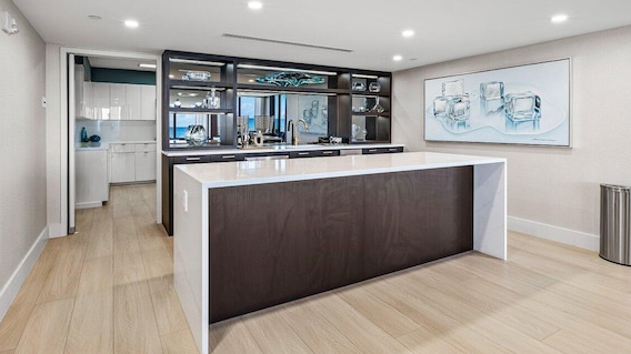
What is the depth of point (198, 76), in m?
4.66
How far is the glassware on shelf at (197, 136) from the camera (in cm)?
485.2
